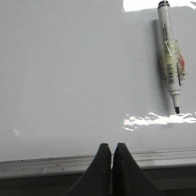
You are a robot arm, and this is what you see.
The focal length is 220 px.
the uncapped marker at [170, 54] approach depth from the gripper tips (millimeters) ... 154
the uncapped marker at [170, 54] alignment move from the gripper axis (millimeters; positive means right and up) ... 69, 29
